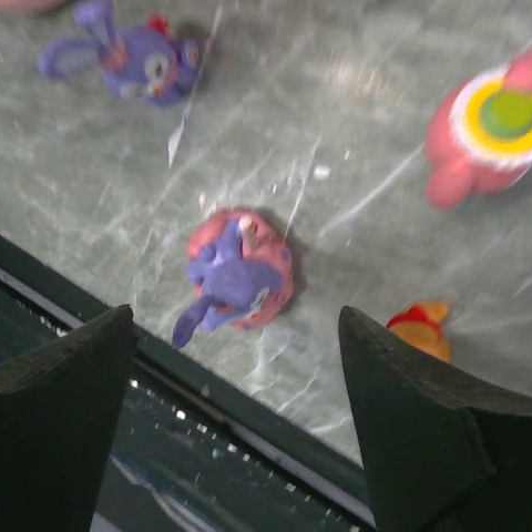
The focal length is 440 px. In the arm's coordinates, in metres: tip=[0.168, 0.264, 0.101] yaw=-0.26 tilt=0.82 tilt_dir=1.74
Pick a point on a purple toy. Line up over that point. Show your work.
Purple toy: at (147, 67)
Where the gripper would land: (313, 274)
Error right in the picture: about -0.066 m
Error up in the picture: about 0.100 m
Picture right, in the arm's axes = (cos(yaw), sin(yaw)) = (cos(-0.26), sin(-0.26)) = (0.966, -0.257)
Picture up, in the arm's axes = (-sin(yaw), cos(yaw)) = (0.257, 0.966)
Move = error right * picture right + error up * picture up = -0.066 * (0.966, -0.257) + 0.100 * (0.257, 0.966) = (-0.038, 0.114) m
Target = tip + move = (0.168, 0.264) + (-0.038, 0.114) = (0.130, 0.378) m
Distance to move = sqrt((-0.038)^2 + 0.114^2) = 0.120 m
Lined up to begin with (within 0.02 m)? 0.120 >= 0.02, so no
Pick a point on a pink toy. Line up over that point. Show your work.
Pink toy: at (498, 122)
Where the gripper would land: (313, 274)
Error right in the picture: about 0.077 m
Error up in the picture: about 0.064 m
Picture right, in the arm's axes = (cos(yaw), sin(yaw)) = (cos(-0.26), sin(-0.26)) = (0.966, -0.257)
Picture up, in the arm's axes = (-sin(yaw), cos(yaw)) = (0.257, 0.966)
Move = error right * picture right + error up * picture up = 0.077 * (0.966, -0.257) + 0.064 * (0.257, 0.966) = (0.091, 0.042) m
Target = tip + move = (0.168, 0.264) + (0.091, 0.042) = (0.259, 0.306) m
Distance to move = sqrt(0.091^2 + 0.042^2) = 0.100 m
Lined up to begin with (within 0.02 m)? 0.100 >= 0.02, so no
